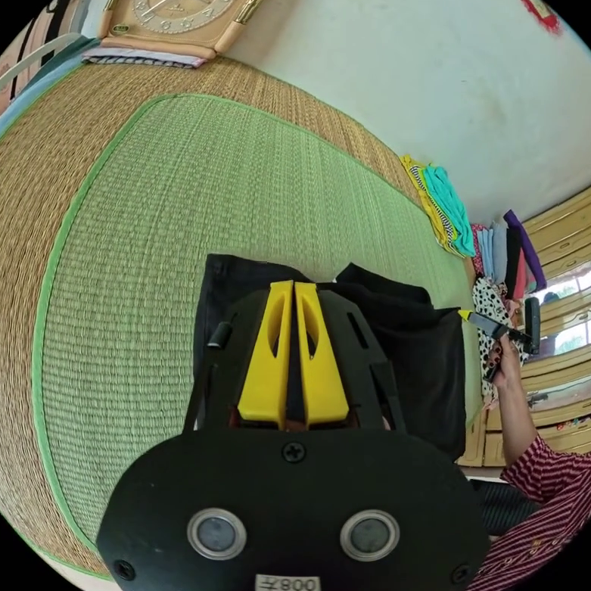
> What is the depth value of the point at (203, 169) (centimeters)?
22.4 cm.
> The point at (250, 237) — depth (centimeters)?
23.7 cm.
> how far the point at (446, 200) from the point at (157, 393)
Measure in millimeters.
839 mm.
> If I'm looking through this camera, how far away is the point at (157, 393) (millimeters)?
145 mm.
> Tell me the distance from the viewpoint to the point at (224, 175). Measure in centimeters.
23.8 cm.
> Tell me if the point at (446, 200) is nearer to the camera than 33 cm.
No.
